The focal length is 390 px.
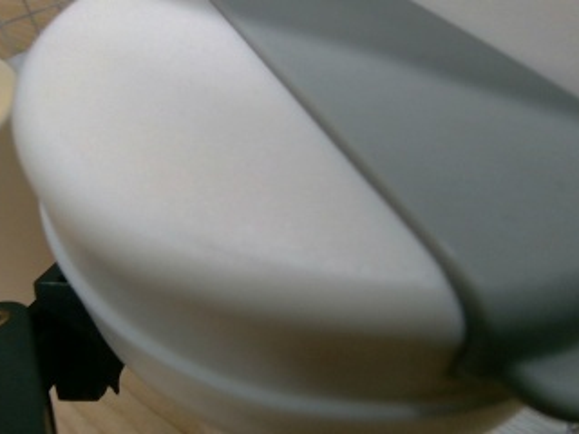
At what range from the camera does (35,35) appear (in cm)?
34.5

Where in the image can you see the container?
[230, 225]

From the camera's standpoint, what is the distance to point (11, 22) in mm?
358

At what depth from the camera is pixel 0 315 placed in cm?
7.2

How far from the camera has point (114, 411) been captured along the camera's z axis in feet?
0.49

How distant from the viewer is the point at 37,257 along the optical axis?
147mm

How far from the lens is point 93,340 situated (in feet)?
0.25

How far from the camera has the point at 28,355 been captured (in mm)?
63

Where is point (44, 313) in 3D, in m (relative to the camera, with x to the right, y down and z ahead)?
(-0.049, 0.020, 0.076)

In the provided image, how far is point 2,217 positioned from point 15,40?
0.993 feet

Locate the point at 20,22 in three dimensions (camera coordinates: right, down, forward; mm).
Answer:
(-257, -186, 360)

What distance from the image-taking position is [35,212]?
13.9cm
